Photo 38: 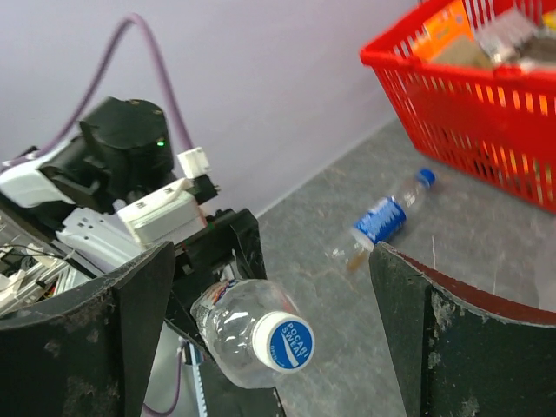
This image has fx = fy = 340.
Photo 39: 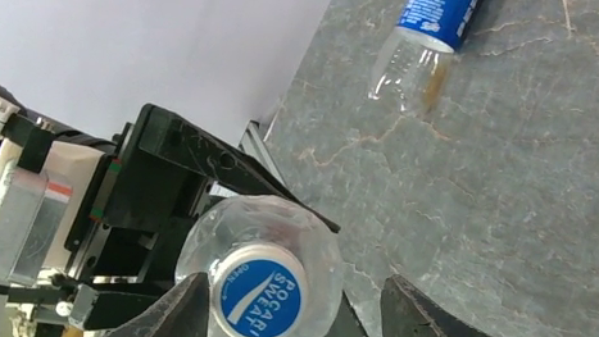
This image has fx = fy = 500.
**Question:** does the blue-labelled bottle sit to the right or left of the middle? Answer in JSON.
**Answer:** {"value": "right"}

